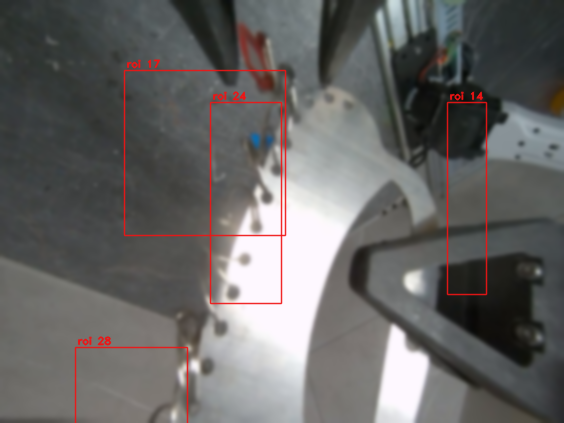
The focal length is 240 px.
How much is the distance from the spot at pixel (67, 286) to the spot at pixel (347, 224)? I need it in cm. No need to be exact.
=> 65
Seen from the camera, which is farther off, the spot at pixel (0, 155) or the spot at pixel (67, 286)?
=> spot at pixel (67, 286)
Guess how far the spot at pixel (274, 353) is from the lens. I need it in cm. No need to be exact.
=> 8
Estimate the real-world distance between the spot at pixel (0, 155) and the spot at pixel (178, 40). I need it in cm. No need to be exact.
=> 29
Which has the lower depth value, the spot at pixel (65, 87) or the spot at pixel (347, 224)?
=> spot at pixel (347, 224)
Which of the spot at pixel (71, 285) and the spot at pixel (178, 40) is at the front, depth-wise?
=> spot at pixel (178, 40)
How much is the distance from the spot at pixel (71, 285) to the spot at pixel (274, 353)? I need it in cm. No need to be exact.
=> 64
